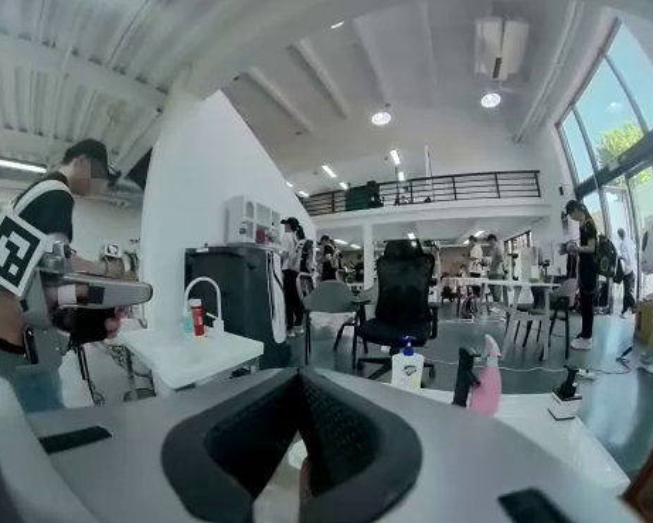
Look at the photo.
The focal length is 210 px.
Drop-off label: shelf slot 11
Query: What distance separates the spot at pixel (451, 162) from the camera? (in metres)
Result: about 5.54 meters
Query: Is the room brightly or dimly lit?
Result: Brightly lit
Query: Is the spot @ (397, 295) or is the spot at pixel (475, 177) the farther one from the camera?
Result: the spot at pixel (475, 177)
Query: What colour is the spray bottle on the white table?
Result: Pink
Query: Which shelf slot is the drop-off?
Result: Slot 11
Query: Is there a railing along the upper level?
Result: Yes
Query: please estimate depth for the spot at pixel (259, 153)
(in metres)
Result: about 3.30 meters
